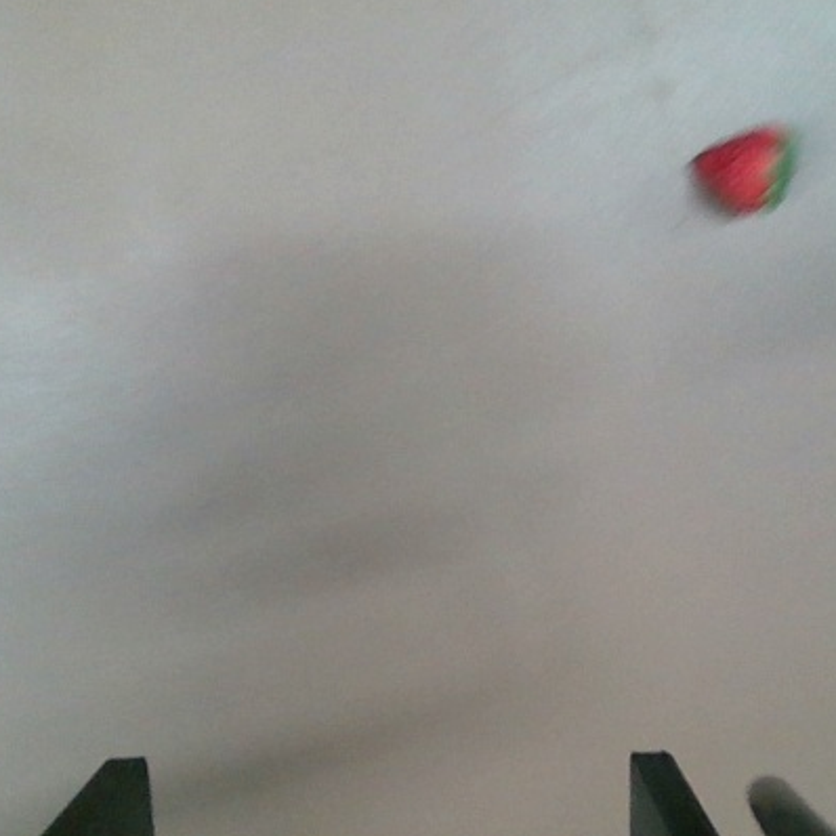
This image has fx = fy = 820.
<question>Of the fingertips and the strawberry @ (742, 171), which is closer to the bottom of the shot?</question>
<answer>the fingertips</answer>
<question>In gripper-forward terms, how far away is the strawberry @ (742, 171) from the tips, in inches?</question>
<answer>6.4 inches</answer>
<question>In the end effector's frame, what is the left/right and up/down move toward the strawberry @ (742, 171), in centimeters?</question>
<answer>12.5 centimeters right; 15.5 centimeters up</answer>
